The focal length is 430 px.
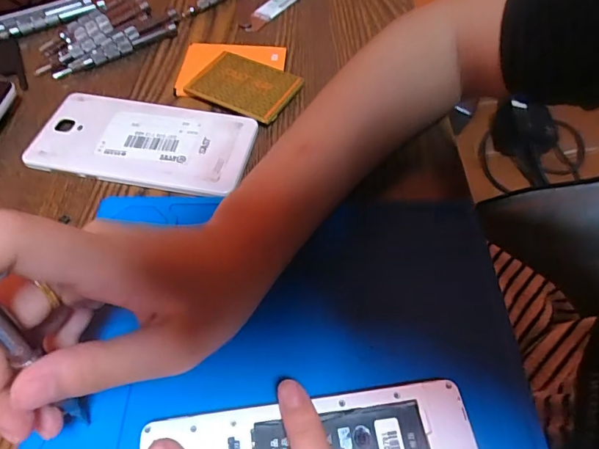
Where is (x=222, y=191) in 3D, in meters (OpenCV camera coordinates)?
(-0.048, -0.021, 0.268)

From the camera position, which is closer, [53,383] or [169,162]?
[53,383]

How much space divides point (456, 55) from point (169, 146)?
19.3 cm

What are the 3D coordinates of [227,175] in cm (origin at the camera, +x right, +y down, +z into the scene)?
(-4.6, -3.1, 27.1)

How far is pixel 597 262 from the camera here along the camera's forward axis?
48.8cm

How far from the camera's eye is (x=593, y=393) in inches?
13.03

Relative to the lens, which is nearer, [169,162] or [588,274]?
[169,162]

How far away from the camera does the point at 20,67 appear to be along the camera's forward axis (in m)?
0.342

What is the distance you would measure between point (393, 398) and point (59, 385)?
0.134m

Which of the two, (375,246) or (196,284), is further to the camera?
(375,246)

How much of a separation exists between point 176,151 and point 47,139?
89 millimetres

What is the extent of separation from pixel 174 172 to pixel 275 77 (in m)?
0.113

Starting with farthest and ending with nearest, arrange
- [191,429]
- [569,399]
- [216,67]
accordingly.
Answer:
1. [569,399]
2. [216,67]
3. [191,429]

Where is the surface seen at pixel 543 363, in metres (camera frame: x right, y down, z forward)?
(0.246, 0.140, 0.433)

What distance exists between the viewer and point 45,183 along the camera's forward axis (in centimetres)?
27.6

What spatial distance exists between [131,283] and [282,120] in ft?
0.644

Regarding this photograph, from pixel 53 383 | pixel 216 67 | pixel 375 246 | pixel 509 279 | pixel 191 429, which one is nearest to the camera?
pixel 53 383

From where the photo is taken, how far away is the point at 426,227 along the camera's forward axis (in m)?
0.266

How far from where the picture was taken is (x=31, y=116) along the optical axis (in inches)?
12.44

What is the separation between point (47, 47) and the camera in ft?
1.151

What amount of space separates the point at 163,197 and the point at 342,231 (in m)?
0.112

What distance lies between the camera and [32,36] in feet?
1.219

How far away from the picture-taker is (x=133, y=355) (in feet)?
0.508
